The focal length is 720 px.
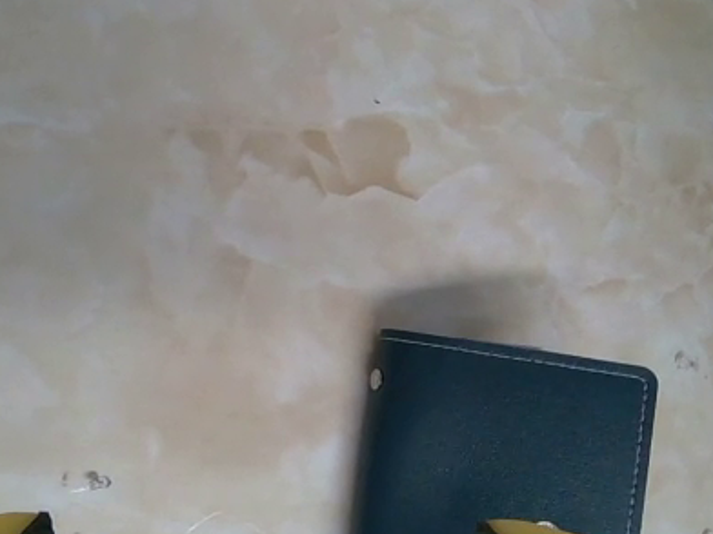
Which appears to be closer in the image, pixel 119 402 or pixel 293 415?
pixel 119 402

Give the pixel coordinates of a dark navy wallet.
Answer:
(499, 513)

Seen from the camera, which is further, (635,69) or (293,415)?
(635,69)

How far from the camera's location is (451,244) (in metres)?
0.25

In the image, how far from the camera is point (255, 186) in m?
0.22

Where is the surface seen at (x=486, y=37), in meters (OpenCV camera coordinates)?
(0.046, -0.082, 0.267)

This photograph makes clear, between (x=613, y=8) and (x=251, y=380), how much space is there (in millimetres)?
210

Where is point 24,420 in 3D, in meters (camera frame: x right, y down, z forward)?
(-0.087, 0.040, 0.177)

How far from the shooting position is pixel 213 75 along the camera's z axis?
0.21 metres

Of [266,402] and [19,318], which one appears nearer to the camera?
[19,318]

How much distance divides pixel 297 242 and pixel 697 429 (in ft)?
0.62

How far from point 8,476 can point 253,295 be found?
0.278ft

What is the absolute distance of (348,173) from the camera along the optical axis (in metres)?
0.23

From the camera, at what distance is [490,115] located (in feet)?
0.87

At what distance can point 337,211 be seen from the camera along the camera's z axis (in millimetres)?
230

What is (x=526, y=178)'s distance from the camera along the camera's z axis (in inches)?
10.64

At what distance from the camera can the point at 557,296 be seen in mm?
273

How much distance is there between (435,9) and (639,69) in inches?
3.86
